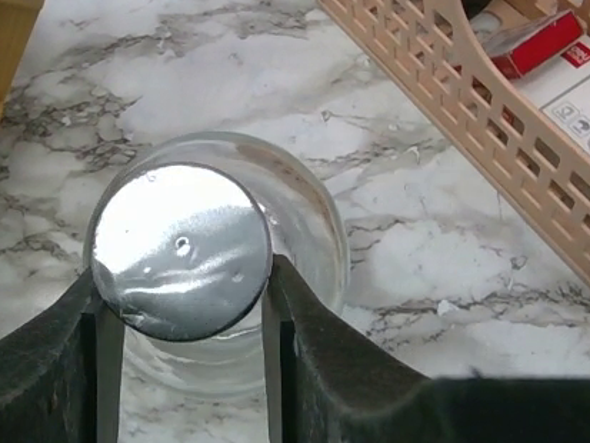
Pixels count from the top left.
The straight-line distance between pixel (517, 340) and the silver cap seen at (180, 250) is 24.7 cm.
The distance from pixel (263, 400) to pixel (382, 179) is 13.8 cm.
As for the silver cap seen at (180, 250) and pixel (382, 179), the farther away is pixel (382, 179).
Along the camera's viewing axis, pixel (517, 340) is 31.6 cm out.
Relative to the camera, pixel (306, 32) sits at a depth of 40.9 cm.
